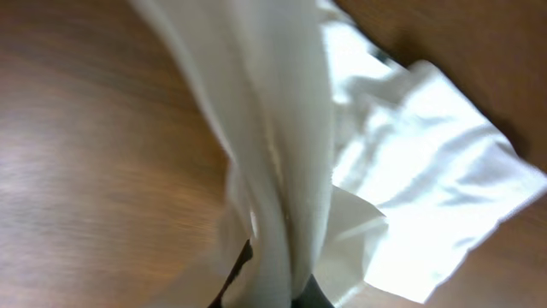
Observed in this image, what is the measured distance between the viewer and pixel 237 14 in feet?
0.599

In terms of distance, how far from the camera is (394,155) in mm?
244

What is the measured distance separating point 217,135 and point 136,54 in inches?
3.20

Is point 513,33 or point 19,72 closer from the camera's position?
point 19,72

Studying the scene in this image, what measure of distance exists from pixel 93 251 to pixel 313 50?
0.268 metres

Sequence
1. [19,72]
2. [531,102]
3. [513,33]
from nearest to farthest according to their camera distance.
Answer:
[19,72]
[513,33]
[531,102]

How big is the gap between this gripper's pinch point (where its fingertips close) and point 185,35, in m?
0.161

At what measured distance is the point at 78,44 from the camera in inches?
7.36

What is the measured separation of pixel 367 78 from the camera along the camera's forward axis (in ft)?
0.717

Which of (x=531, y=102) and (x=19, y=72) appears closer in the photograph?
(x=19, y=72)

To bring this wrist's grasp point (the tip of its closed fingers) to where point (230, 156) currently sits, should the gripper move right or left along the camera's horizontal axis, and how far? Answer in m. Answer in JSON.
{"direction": "left", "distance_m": 0.037}

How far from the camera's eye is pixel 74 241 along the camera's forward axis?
0.836ft

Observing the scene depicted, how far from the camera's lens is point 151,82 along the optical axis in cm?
20.3

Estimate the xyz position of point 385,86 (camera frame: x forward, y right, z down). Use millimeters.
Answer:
(222, 88, -55)

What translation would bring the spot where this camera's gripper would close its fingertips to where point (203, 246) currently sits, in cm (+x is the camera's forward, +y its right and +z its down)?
(17.9, -7.0, 5.7)

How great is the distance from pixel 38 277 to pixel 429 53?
40.8 centimetres

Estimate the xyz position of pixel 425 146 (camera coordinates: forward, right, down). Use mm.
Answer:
(246, 134, -7)

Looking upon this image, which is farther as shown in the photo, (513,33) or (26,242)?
(26,242)

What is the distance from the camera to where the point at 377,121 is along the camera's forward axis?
229 millimetres

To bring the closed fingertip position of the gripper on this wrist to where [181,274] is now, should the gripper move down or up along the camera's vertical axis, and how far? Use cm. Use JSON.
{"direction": "down", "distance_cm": 9.0}

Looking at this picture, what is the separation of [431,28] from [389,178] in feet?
0.413

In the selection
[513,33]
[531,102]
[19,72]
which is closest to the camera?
[19,72]

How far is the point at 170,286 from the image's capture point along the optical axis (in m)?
0.291

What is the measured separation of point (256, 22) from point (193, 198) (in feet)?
0.507

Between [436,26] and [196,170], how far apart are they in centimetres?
22.1

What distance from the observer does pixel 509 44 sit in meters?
0.218

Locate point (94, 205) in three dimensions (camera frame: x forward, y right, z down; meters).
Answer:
(0.241, -0.158, 0.045)
